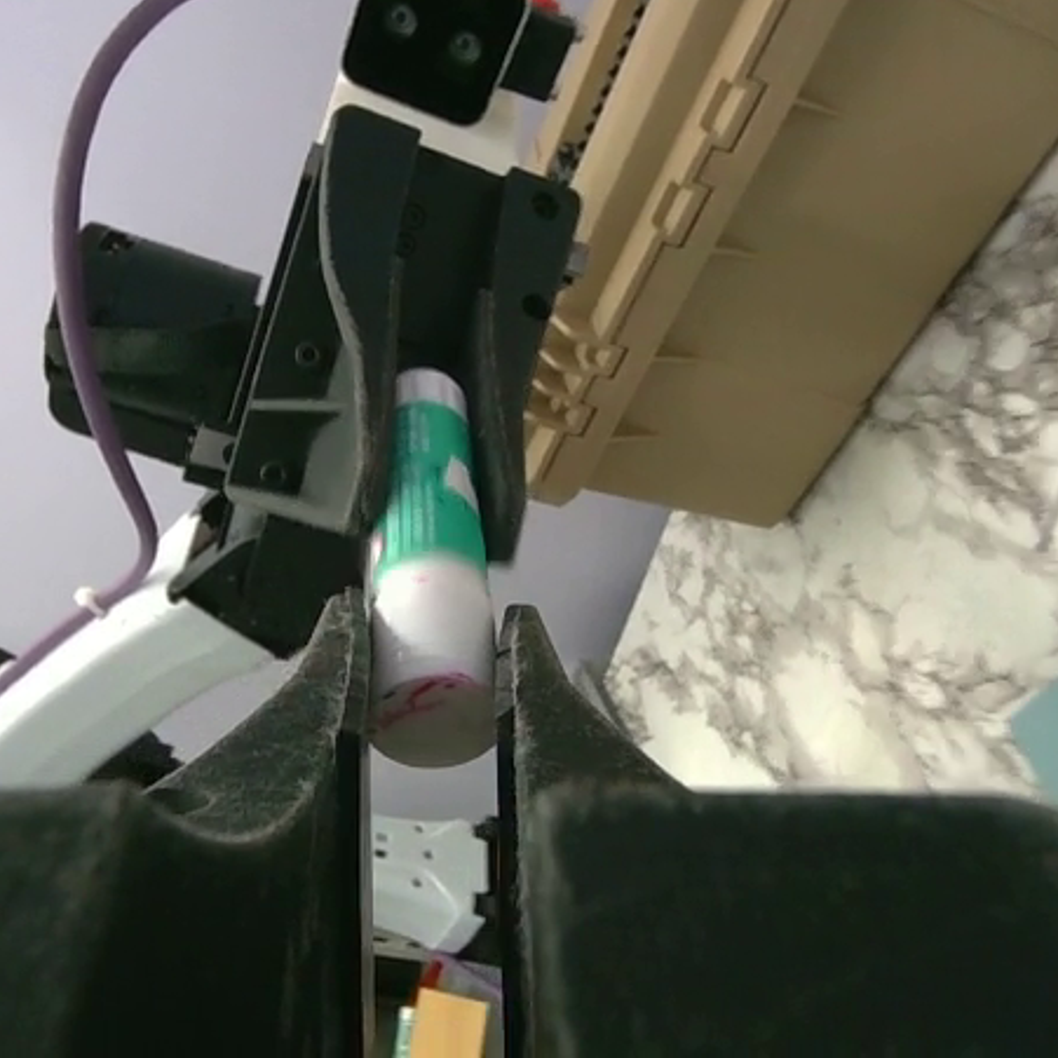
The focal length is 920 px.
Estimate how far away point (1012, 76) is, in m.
0.425
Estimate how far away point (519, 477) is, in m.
0.168
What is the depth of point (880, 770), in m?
0.467
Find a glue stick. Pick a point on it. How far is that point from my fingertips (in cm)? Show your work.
Where the fingertips would meet: at (456, 622), depth ≈ 14.9 cm
Glue stick: at (430, 589), depth ≈ 13.4 cm
Forward = object depth - fingertip depth = 13.4 - 14.9 = -1.5 cm
Right of the fingertips ≈ -0.3 cm
Down from the fingertips ≈ -0.7 cm
Total distance = √(forward² + right² + down²) = √((-1.5)² + (-0.3)² + (-0.7)²) = 1.7 cm
